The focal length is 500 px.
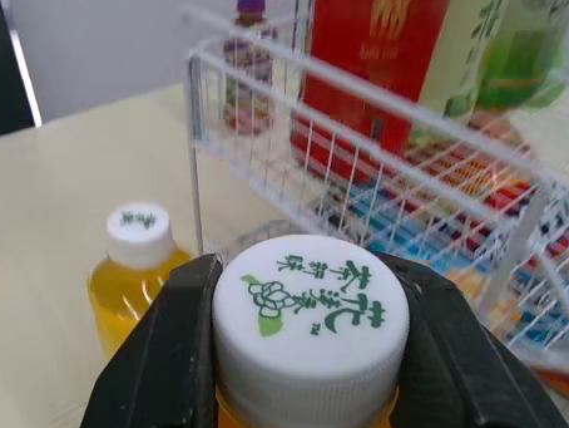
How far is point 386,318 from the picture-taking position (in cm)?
7.5

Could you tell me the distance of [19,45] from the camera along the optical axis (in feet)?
2.171

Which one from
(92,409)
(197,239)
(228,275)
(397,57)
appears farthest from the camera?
(197,239)

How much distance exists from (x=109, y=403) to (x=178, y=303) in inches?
0.73

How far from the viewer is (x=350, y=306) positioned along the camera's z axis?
77 millimetres

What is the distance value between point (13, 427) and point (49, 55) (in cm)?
58.0

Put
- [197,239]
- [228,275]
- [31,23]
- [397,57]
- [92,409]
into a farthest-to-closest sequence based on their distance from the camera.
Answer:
[31,23], [197,239], [397,57], [228,275], [92,409]

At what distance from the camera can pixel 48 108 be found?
2.444ft

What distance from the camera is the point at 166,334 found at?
0.067 m

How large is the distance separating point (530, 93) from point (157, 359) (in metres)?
0.312

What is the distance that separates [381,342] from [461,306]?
0.014 metres

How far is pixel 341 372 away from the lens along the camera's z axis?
6.8 centimetres

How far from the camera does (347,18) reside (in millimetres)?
200

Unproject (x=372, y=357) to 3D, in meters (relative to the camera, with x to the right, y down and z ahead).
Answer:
(0.012, 0.020, 0.070)

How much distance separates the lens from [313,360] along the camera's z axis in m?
0.069

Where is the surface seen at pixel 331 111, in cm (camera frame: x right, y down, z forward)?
(2.1, -4.6, 22.5)

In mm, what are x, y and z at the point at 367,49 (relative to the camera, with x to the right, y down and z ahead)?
(34, -67, 205)

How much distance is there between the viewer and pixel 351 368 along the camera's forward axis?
68mm

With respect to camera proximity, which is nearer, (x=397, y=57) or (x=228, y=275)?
(x=228, y=275)

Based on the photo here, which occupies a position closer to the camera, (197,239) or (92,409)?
(92,409)

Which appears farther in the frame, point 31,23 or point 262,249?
point 31,23

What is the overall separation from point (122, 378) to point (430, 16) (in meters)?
0.186

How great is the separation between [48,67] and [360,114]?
0.651 m
